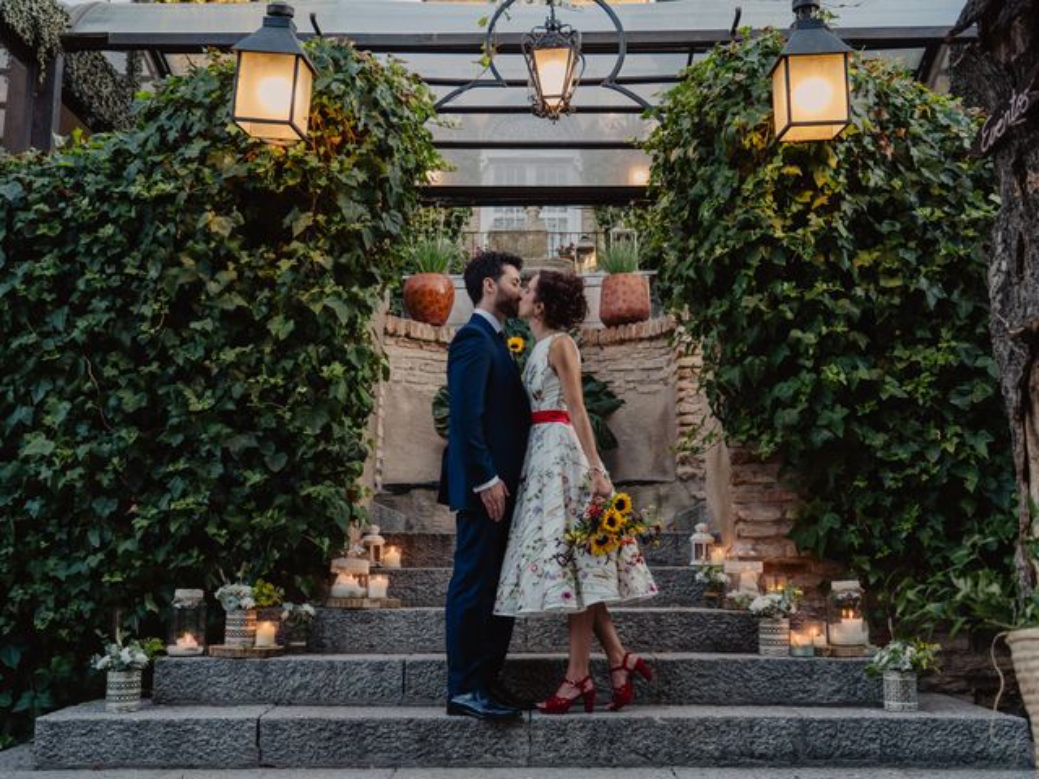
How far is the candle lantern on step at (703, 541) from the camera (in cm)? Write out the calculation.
Opposite edges: (701, 522), (701, 565)
Actual size ≈ 23.8 cm
Size in the image = 565 − 522 = 43 px
Focal length ≈ 910 px
Distance from the camera = focal length × actual size ÷ size in the image = 910 × 23.8 ÷ 43 = 503.7 cm
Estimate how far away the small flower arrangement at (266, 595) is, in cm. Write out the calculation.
Opposite edges: (252, 594), (284, 594)
Actual size ≈ 14.4 cm
Size in the image = 284 − 252 = 32 px
Distance from the camera = focal length × actual size ÷ size in the image = 910 × 14.4 ÷ 32 = 409.5 cm
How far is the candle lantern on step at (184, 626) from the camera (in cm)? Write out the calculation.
Opposite edges: (187, 588), (185, 656)
Actual size ≈ 29.9 cm
Size in the image = √((187 − 185)² + (656 − 588)²) = 68 px
Distance from the camera = focal length × actual size ÷ size in the image = 910 × 29.9 ÷ 68 = 400.1 cm
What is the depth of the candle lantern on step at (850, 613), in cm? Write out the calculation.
Opposite edges: (849, 579), (848, 655)
Actual size ≈ 34.2 cm
Size in the image = √((849 − 848)² + (655 − 579)²) = 76 px
Distance from the camera = focal length × actual size ÷ size in the image = 910 × 34.2 ÷ 76 = 409.5 cm
